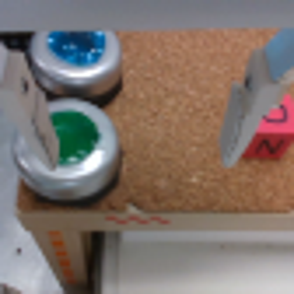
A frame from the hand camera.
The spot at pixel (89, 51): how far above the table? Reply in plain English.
The spot at pixel (89, 51) is 4.5 centimeters above the table.
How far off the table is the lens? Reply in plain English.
The lens's height over the table is 24.4 centimeters.
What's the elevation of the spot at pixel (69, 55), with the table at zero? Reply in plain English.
The spot at pixel (69, 55) is 4.4 centimeters above the table.
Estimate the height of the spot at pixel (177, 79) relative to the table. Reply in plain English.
Measured up from the table, the spot at pixel (177, 79) is at 0.0 centimeters.
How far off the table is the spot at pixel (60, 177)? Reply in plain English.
The spot at pixel (60, 177) is 3.5 centimeters above the table.
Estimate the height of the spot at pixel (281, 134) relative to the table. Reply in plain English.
The spot at pixel (281, 134) is 3.7 centimeters above the table.
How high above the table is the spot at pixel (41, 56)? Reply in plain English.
Measured up from the table, the spot at pixel (41, 56) is at 4.2 centimeters.
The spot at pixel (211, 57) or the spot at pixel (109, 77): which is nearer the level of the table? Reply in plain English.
The one that's lower is the spot at pixel (211, 57).
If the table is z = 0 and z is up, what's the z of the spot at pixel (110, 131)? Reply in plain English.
Measured up from the table, the spot at pixel (110, 131) is at 3.6 centimeters.
